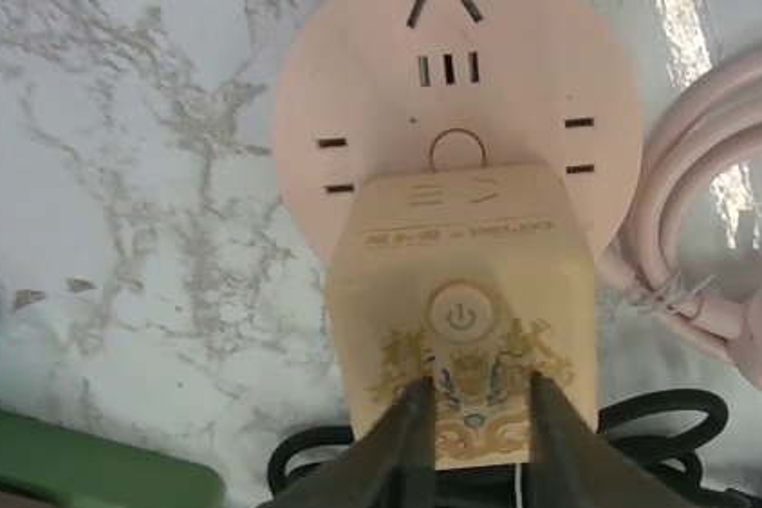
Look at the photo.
[INFO] viewer distance to the pink round power strip: 180 millimeters
